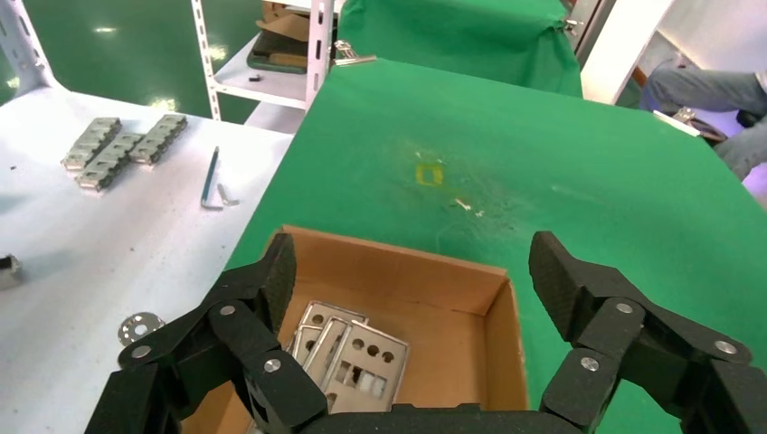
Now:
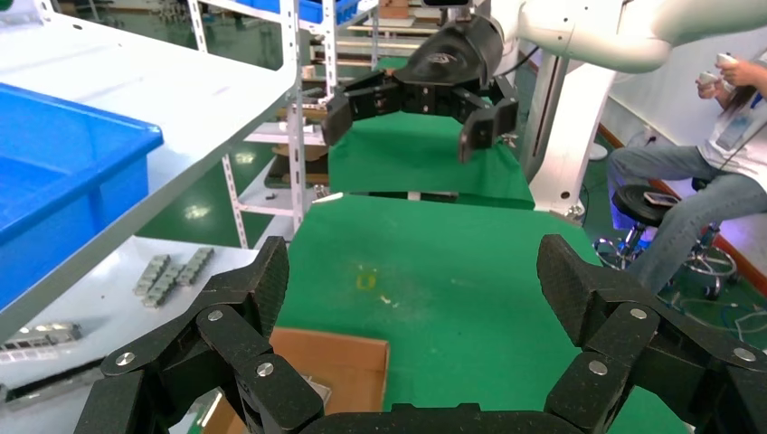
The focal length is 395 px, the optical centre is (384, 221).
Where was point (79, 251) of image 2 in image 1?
out of view
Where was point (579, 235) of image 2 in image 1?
[699, 146]
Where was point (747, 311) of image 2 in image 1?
hidden
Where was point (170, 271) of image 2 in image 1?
[121, 141]
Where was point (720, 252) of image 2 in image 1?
hidden
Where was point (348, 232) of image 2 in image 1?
[393, 106]
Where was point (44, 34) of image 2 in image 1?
out of view
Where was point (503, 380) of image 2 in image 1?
hidden
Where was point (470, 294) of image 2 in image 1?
[583, 208]
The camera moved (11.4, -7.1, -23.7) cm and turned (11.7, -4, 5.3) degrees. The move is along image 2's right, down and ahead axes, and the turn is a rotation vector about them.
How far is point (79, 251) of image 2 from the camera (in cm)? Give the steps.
In image 1: out of view, so can't triangulate
Estimated depth ≈ 28.7 cm
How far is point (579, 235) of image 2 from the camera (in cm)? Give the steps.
In image 1: (699, 146)
Lens distortion: small
Corrected for the turn = (699, 146) rotated by (-11.7, 4, -5.3) degrees = (733, 195)
Shift in x = 733 − 579 = 154 px
Pixels from centre = 733 − 384 = 349 px
Depth = (focal length × move right − pixels from centre × move ahead) ÷ shift = (395 × 11.4 − 349 × (-23.7)) ÷ 154 = (4503 − (-8271.3)) ÷ 154 = 12774.3 ÷ 154 = 82.9 cm
